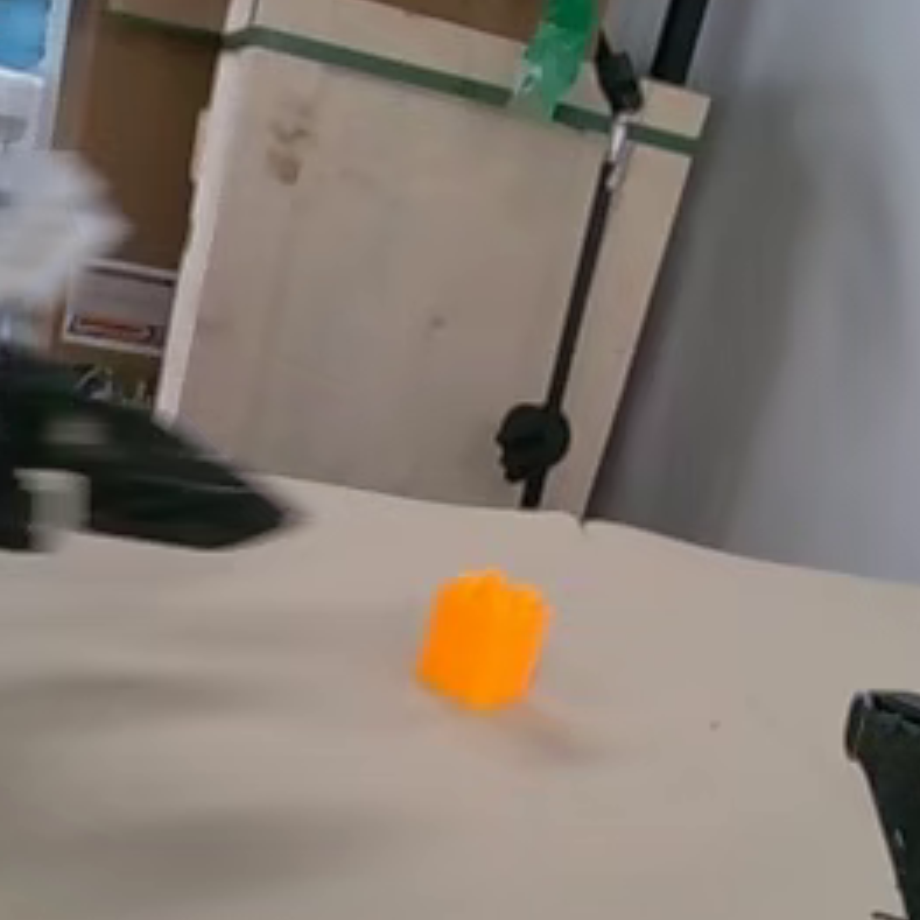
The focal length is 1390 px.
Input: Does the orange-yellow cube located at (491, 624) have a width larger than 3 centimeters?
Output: Yes.
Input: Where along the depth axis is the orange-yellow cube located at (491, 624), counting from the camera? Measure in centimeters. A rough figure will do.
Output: Looks like 50 centimeters.
